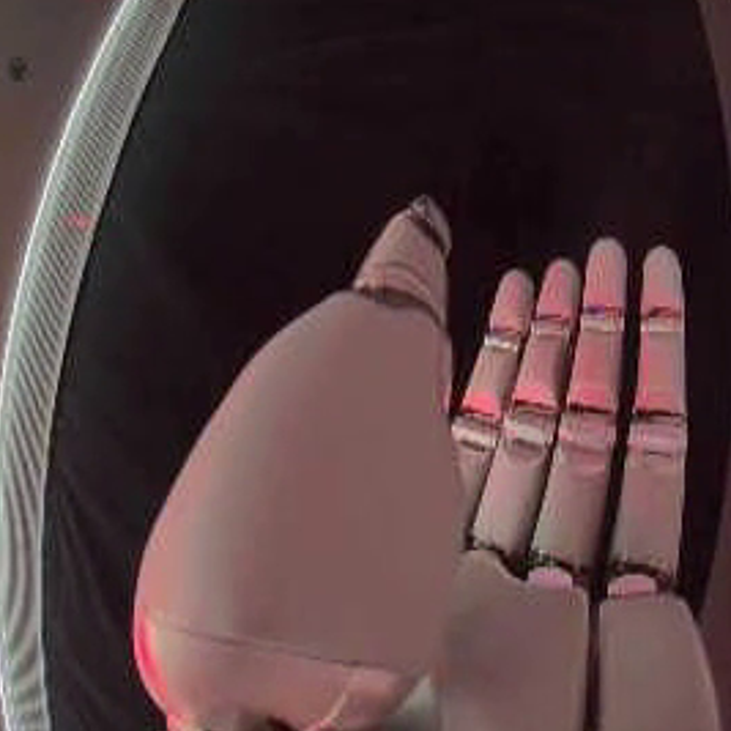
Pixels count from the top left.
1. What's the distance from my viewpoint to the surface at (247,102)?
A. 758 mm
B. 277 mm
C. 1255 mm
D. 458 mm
A
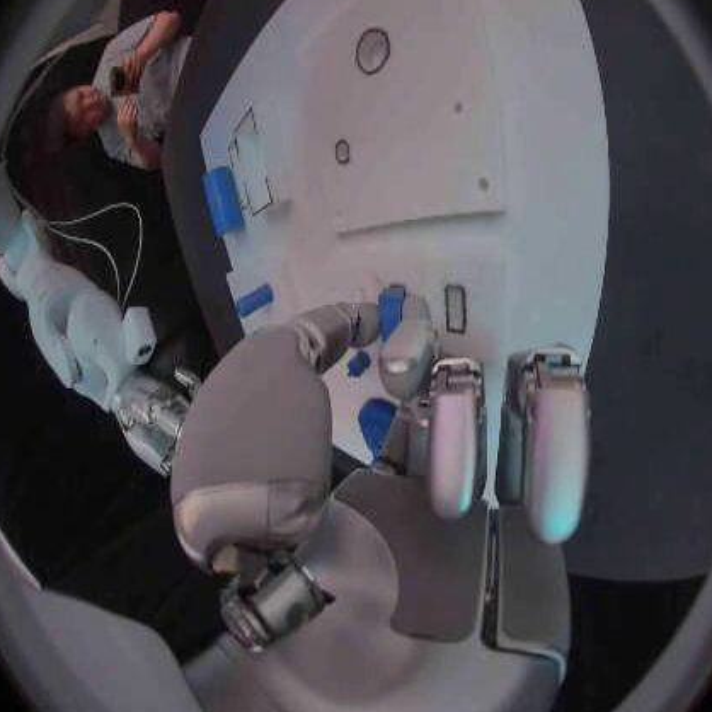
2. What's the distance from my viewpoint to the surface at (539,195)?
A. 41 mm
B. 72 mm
B
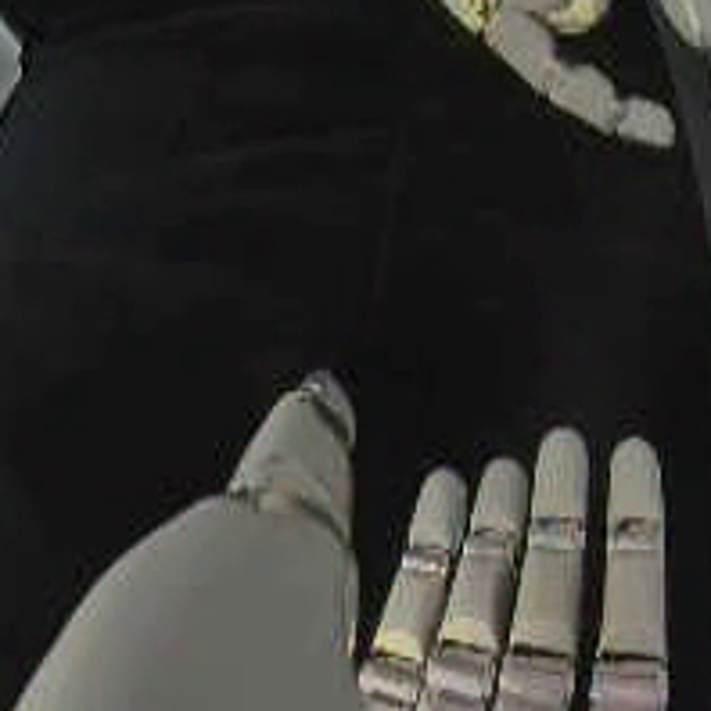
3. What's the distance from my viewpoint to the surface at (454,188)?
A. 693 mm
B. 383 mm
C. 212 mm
A
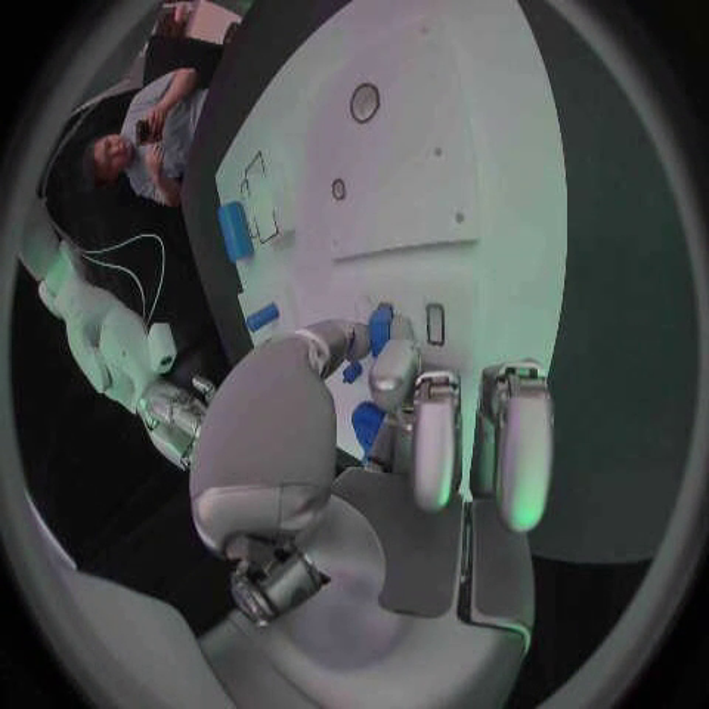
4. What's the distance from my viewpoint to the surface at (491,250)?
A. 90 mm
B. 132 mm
A
